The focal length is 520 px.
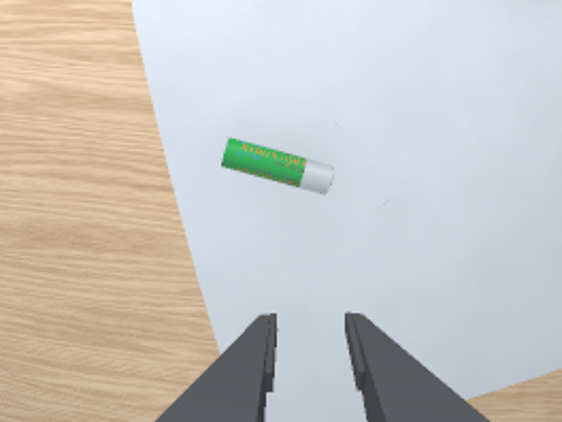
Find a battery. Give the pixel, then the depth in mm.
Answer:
[277, 167], 303 mm

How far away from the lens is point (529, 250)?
0.335 metres

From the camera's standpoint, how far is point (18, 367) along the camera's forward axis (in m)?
0.352

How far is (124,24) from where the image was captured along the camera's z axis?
0.304 metres

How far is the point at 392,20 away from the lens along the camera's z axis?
0.303 metres

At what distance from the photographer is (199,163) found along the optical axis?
1.052 feet

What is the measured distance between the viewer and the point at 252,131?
1.040 feet
